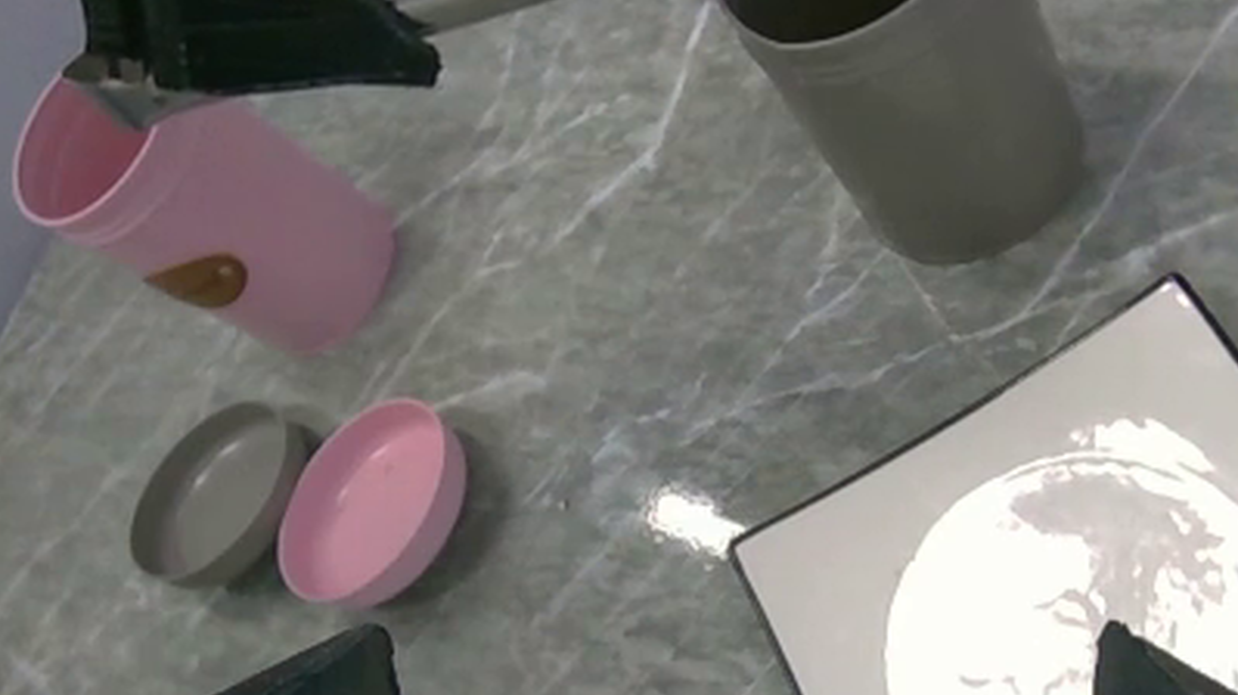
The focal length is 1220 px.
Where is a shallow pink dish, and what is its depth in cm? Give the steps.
Location: (373, 510)
Opposite edges: (327, 604), (425, 407)
Size in pixels = √((425 - 327)² + (604 - 407)²) = 220 px
Actual size ≈ 11.0 cm
Depth = focal length × actual size / size in pixels = 1220 × 11.0 / 220 = 61.0 cm
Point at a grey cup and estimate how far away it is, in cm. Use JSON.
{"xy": [898, 32], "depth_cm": 40.5}
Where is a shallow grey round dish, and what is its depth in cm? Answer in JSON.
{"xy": [215, 497], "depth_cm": 68.6}
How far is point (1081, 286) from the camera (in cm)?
51.4
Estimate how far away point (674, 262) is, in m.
0.608
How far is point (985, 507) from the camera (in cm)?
48.6
